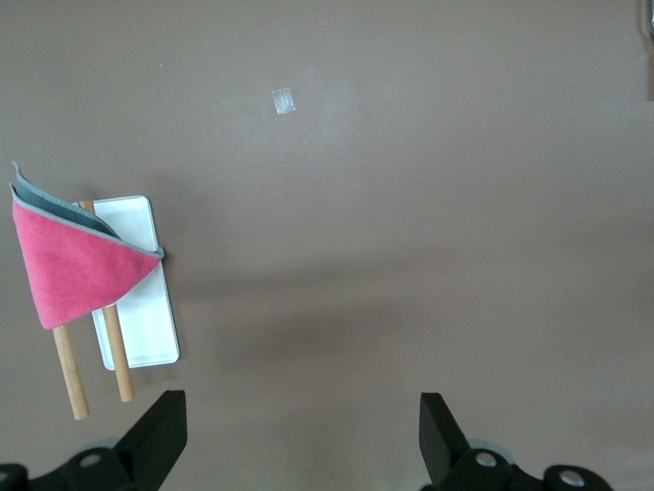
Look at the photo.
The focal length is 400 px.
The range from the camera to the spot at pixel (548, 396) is 60 centimeters.
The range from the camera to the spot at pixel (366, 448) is 61 centimeters.
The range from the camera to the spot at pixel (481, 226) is 55 centimeters.
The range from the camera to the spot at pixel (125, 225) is 53 centimeters.
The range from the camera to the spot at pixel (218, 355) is 57 centimeters.
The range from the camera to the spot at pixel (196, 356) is 57 centimeters.
